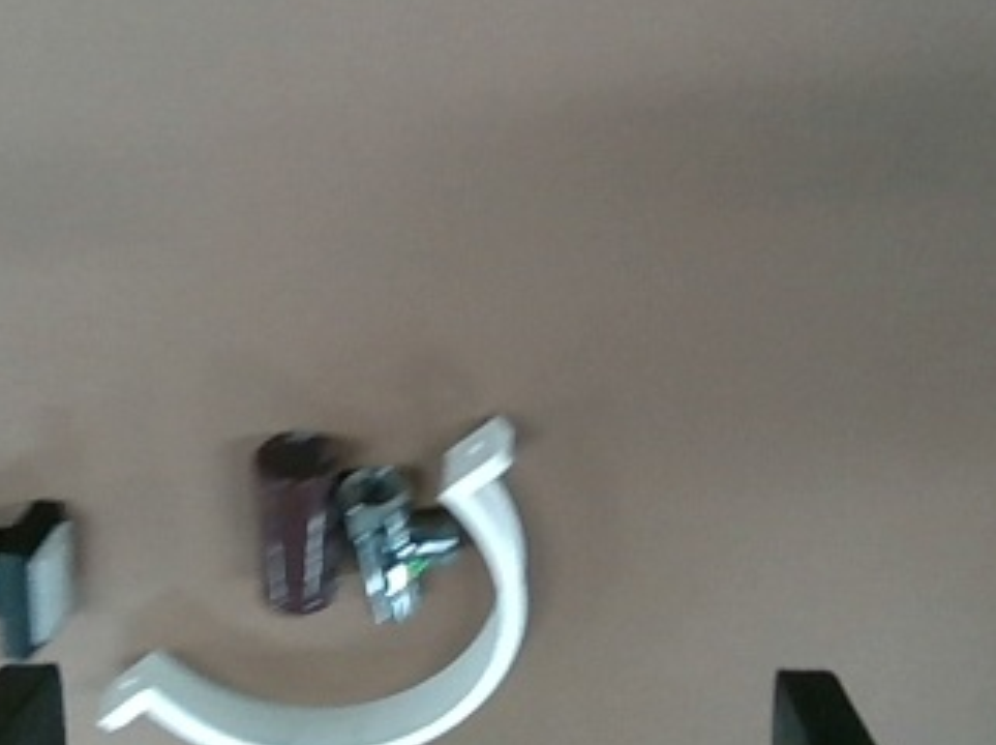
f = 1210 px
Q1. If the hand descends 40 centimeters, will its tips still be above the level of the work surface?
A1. No

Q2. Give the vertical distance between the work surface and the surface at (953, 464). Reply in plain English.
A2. Measured up from the work surface, the surface at (953, 464) is at 0.0 centimeters.

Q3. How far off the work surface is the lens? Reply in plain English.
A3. The lens's height over the work surface is 36.0 centimeters.

